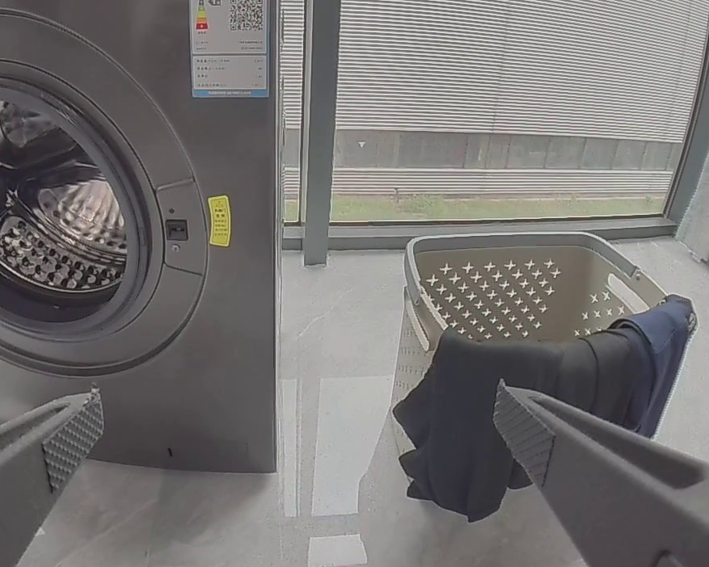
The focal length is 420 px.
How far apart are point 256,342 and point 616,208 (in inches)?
61.79

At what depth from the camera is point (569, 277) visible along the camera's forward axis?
748 mm

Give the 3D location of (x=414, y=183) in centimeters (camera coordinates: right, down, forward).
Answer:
(19.0, -30.4, 128.8)

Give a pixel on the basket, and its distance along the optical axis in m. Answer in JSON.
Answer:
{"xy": [525, 285], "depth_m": 0.753}

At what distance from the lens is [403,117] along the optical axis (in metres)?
1.15

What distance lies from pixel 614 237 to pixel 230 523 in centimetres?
153.9

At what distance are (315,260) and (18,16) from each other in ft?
3.26

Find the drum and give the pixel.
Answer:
(32,205)

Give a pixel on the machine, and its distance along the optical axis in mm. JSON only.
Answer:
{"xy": [65, 53], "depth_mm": 270}

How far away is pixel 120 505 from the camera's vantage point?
23.08 inches

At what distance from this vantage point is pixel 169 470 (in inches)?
25.78

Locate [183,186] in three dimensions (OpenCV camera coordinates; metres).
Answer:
(-0.160, -0.088, 0.364)

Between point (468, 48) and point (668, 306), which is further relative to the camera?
point (468, 48)

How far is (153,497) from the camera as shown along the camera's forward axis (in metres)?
0.61

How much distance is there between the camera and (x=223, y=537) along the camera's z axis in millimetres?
585

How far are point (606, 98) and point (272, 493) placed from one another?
147.3cm

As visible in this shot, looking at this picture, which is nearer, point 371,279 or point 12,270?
point 12,270

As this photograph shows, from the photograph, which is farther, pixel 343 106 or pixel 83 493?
pixel 343 106

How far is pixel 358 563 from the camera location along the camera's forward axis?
58.4 cm

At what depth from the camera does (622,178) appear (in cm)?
144.3
